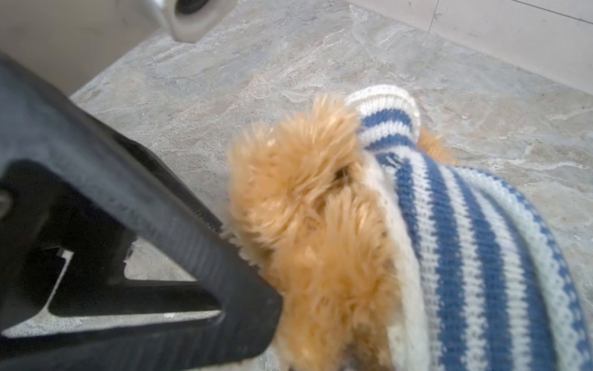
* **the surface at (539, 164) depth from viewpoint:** 34.3 cm.
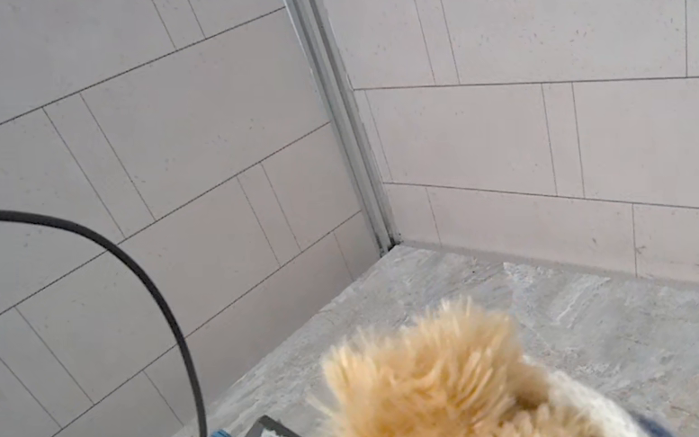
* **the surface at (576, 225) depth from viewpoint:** 71.2 cm.
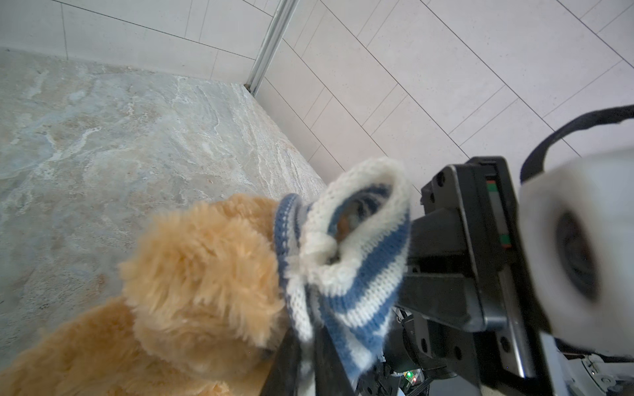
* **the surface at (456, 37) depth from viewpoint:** 49.0 cm.
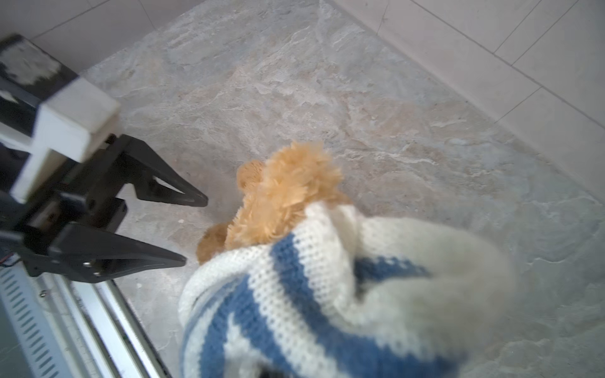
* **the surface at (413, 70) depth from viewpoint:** 47.6 cm.
